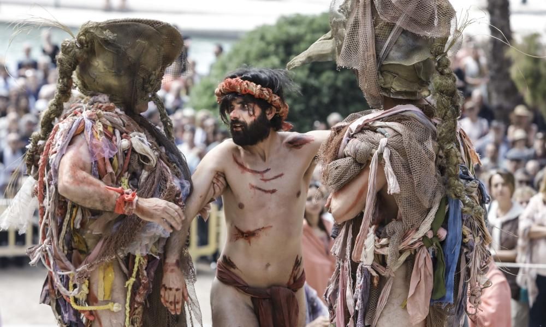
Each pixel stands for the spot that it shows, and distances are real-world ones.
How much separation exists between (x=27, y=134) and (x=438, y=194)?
8.46 m

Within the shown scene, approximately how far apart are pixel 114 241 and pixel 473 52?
1052 cm

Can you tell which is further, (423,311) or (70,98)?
(70,98)

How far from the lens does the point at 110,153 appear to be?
4480 mm

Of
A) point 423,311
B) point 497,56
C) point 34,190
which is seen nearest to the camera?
point 423,311

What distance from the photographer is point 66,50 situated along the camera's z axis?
15.3 feet

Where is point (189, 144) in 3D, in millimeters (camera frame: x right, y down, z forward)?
(-1118, -251, 11484)

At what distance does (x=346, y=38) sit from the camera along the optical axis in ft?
14.2

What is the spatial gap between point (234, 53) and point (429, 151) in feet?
29.2

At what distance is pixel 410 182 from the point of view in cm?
402

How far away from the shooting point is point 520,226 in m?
6.97

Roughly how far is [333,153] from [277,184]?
67 centimetres

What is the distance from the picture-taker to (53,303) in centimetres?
470

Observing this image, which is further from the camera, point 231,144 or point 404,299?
point 231,144

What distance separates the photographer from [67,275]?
4.57 meters

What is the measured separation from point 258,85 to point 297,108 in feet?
22.0

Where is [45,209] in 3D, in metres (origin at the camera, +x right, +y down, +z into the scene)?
(-1.22, 0.25, 4.63)

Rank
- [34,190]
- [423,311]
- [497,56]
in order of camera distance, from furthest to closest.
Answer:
1. [497,56]
2. [34,190]
3. [423,311]

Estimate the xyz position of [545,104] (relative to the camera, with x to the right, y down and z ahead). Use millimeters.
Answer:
(3644, -784, 11508)

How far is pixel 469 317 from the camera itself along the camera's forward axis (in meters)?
4.37

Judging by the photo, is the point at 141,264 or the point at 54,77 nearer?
the point at 141,264

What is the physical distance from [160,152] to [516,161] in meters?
6.01

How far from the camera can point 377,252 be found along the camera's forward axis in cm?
411
